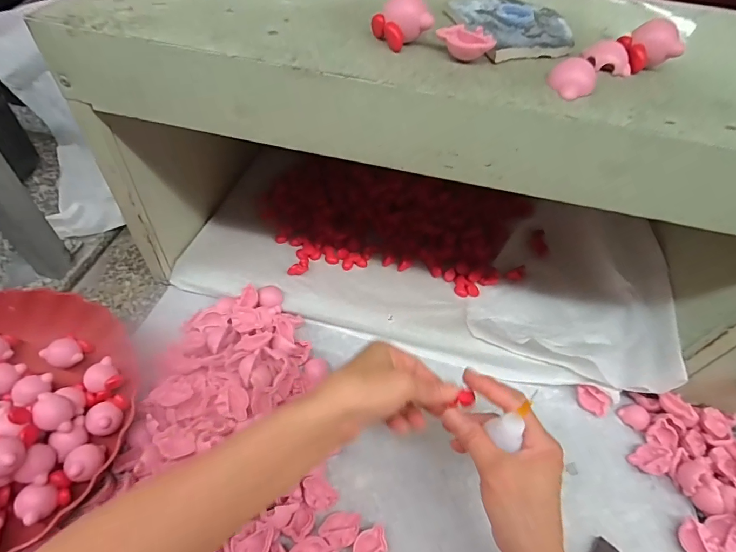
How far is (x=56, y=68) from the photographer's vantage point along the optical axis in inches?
11.42

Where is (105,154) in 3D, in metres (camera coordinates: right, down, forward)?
(-0.222, -0.102, 0.342)

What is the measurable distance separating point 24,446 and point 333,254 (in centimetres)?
34.3

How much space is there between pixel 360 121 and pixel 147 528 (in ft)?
0.90

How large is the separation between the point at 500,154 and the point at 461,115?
1.51 inches

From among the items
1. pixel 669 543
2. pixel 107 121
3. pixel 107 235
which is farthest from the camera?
pixel 107 235

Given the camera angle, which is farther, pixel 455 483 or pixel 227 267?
pixel 227 267

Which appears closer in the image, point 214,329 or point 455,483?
point 455,483

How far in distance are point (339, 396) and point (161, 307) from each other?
0.30 m

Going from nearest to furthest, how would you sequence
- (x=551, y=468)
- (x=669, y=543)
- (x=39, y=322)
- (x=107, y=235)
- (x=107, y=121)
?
(x=551, y=468) < (x=107, y=121) < (x=669, y=543) < (x=39, y=322) < (x=107, y=235)

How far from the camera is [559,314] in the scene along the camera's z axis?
1.650 feet

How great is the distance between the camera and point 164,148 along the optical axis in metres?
0.39

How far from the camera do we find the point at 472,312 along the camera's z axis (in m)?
0.48

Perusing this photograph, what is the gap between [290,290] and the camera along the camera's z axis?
48.1cm

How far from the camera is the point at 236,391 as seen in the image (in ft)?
1.23

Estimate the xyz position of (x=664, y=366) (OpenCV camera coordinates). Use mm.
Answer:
(298, 91, 412)

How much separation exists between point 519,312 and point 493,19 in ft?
1.03

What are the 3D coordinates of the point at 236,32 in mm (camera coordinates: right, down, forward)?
(-90, -167, 278)

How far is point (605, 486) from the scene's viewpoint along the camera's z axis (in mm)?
401

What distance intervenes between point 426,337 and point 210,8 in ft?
1.20

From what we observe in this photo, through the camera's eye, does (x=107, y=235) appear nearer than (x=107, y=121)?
No

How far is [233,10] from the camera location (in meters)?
0.30

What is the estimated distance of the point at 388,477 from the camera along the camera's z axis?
15.02 inches
